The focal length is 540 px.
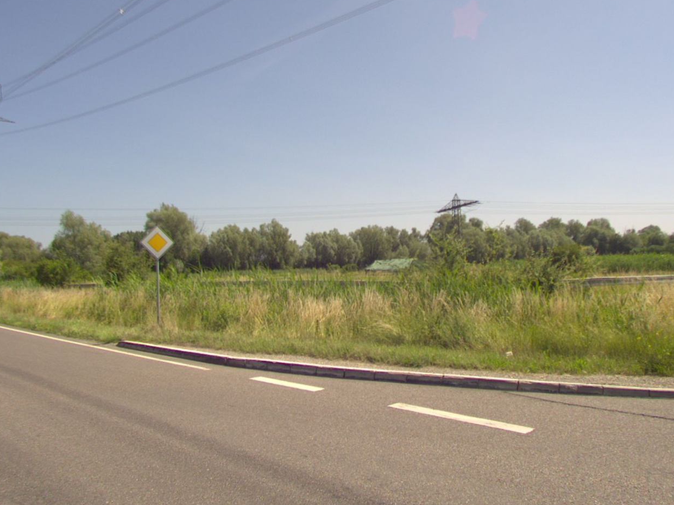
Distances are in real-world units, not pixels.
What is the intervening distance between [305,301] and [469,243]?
325 inches

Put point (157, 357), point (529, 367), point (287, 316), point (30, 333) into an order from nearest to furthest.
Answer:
point (529, 367)
point (157, 357)
point (287, 316)
point (30, 333)

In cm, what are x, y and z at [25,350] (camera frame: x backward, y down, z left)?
(-1222, 217, 709)

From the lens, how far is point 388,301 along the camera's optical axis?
1165 cm

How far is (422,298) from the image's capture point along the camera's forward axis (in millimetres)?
12674

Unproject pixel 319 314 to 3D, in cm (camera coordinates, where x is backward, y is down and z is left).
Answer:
(-1205, 135, 40)

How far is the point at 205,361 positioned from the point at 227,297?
5765 mm

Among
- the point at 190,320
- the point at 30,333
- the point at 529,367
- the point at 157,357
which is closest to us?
the point at 529,367

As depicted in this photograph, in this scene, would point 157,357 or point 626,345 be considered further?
point 157,357

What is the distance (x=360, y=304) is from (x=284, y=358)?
4.74m

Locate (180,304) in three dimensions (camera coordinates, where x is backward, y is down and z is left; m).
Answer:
(-17.00, 1.58, 4.92)

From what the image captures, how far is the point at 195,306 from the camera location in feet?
52.2

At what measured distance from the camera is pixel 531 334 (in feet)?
29.2

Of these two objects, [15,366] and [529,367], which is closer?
[529,367]

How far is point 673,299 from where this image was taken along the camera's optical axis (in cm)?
1079

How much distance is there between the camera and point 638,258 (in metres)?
72.7

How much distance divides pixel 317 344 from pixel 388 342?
1.40 m

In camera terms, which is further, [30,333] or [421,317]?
[30,333]

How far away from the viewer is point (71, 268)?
4461 centimetres

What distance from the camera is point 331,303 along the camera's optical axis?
538 inches

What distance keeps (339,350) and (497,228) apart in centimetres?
1263

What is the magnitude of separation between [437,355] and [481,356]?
0.80 m

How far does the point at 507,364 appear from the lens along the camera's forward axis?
802 cm
